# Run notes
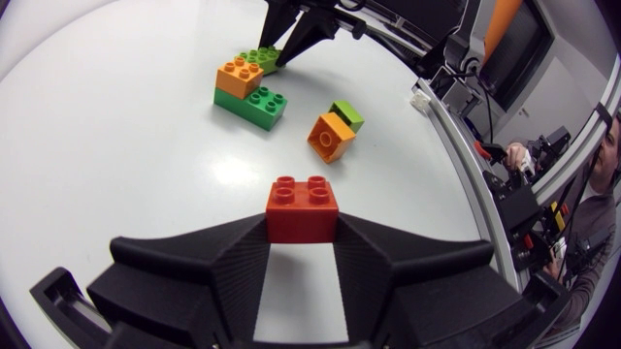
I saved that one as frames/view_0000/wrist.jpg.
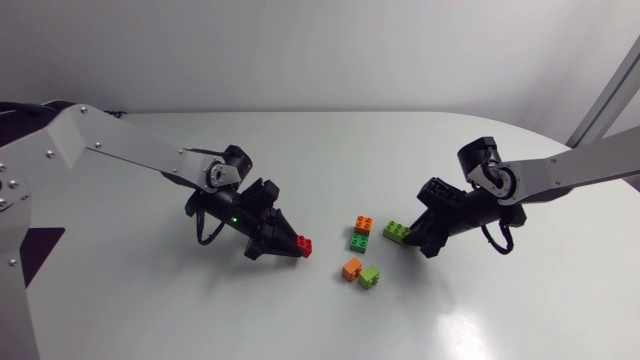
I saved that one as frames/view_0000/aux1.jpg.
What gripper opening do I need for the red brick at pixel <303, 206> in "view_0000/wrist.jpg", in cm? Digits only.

3.2

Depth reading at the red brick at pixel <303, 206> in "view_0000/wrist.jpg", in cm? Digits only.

9.8

